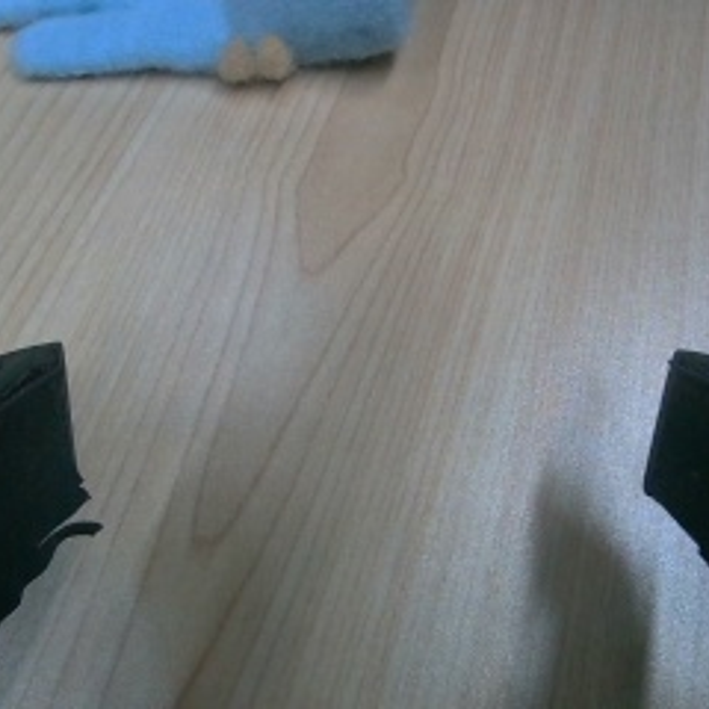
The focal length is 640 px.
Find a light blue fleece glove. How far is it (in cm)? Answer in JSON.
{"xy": [246, 39], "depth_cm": 15.8}
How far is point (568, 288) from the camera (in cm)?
12.9
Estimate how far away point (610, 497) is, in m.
0.109
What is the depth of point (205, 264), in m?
0.138
